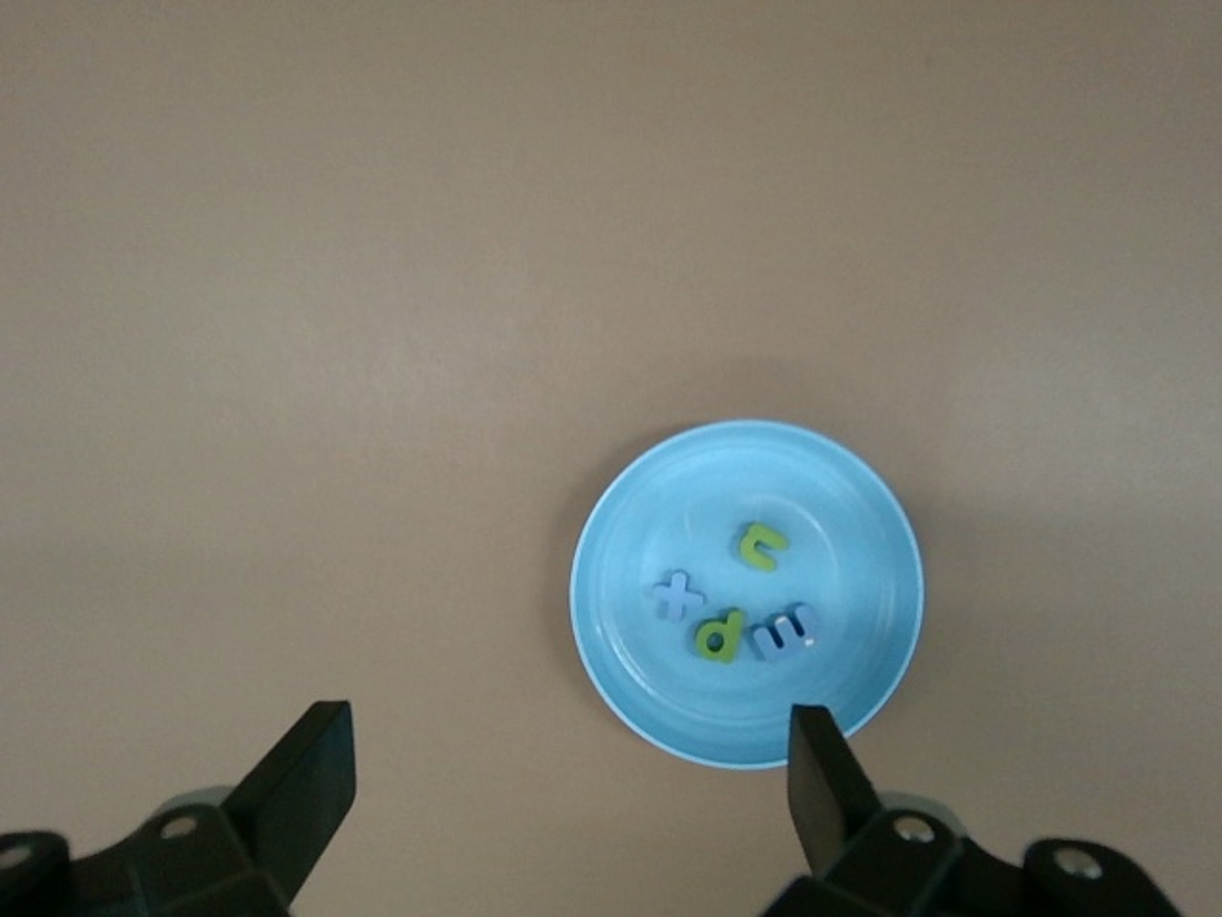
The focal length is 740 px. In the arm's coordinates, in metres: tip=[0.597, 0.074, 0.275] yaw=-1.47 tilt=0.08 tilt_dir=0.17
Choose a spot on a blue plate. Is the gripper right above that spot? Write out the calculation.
Blue plate: pixel (711, 698)
Going straight down, the gripper lands at: (603, 571)
Error right in the picture ≈ 0.062 m
Error up in the picture ≈ -0.079 m
Picture right, in the arm's axes = (cos(yaw), sin(yaw)) = (cos(-1.47), sin(-1.47)) = (0.101, -0.995)
Picture up, in the arm's axes = (-sin(yaw), cos(yaw)) = (0.995, 0.101)
Move = error right · picture right + error up · picture up = 0.062 · (0.101, -0.995) + (-0.079) · (0.995, 0.101) = (-0.072, -0.070) m
New position = tip + move = (0.597, 0.074) + (-0.072, -0.070) = (0.525, 0.004) m
Length of the move = √((-0.072)² + (-0.070)²) = 0.100 m
Lined up (within 0.02 m)? 0.100 ≥ 0.02, so no
